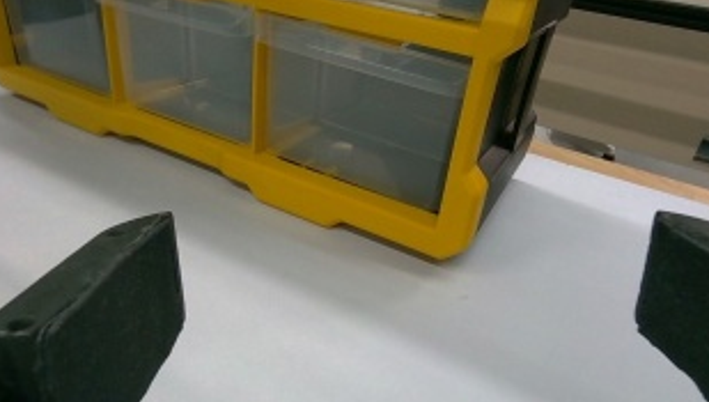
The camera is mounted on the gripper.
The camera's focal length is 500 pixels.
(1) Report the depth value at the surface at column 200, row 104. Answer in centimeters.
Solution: 31 centimeters
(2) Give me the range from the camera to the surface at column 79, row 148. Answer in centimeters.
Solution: 34 centimeters
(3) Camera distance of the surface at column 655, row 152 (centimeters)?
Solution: 126 centimeters
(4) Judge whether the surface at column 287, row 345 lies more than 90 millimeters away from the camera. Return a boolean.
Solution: True
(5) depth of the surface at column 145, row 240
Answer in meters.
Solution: 0.08 meters
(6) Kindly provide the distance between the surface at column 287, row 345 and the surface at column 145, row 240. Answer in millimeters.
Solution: 130 millimeters
